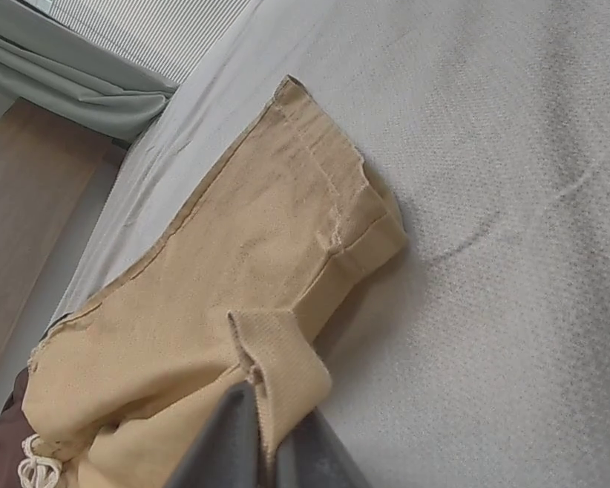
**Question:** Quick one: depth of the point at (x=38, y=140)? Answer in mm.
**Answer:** Maybe 1095 millimeters.

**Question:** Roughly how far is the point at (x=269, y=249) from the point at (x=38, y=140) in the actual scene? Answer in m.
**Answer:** approx 1.310 meters

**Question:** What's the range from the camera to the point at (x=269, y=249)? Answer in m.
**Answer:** I'd estimate 0.195 meters.

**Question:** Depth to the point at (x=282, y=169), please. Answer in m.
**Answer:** Around 0.246 meters.

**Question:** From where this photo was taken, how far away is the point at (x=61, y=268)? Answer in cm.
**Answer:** About 102.1 centimeters from the camera.

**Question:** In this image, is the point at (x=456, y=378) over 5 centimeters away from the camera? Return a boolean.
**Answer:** True

